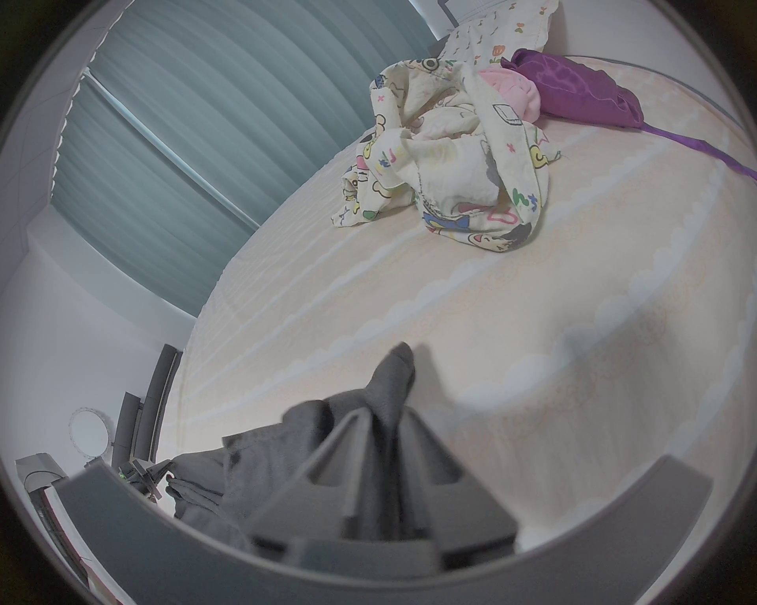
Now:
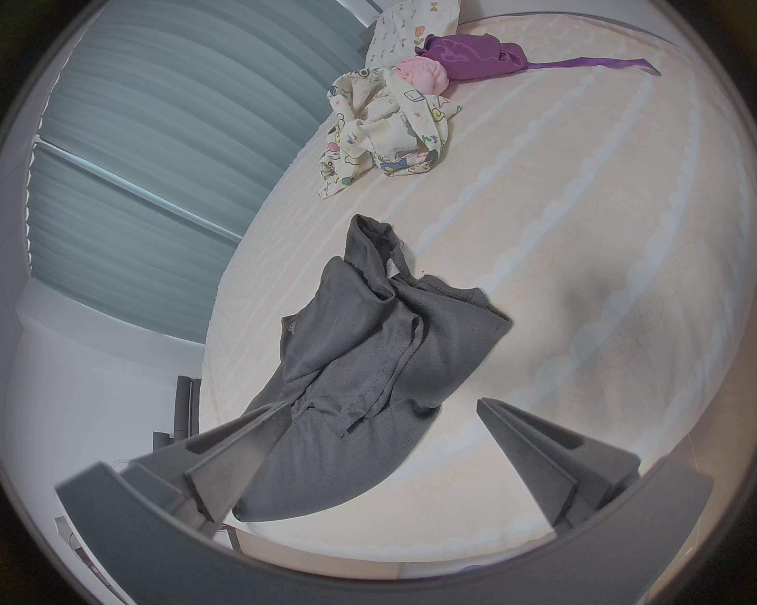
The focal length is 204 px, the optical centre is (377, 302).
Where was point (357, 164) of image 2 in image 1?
[388, 197]
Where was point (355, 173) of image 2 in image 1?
[384, 208]
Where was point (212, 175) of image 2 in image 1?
[244, 155]
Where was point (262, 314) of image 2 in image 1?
[236, 347]
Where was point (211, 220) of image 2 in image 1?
[233, 201]
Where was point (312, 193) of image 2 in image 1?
[328, 211]
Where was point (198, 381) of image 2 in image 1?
[180, 358]
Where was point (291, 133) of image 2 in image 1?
[334, 132]
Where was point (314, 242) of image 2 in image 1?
[307, 289]
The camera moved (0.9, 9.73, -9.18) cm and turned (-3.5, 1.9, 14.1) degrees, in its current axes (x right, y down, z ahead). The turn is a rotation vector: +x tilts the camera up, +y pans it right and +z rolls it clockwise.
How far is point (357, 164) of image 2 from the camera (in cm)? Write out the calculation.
Same point in image 1: (388, 197)
Lens distortion: too large to triangulate
Depth by eye ≈ 28.8 cm
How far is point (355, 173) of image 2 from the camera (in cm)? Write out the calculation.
Same point in image 1: (384, 208)
Lens distortion: too large to triangulate
Depth by eye ≈ 30.7 cm
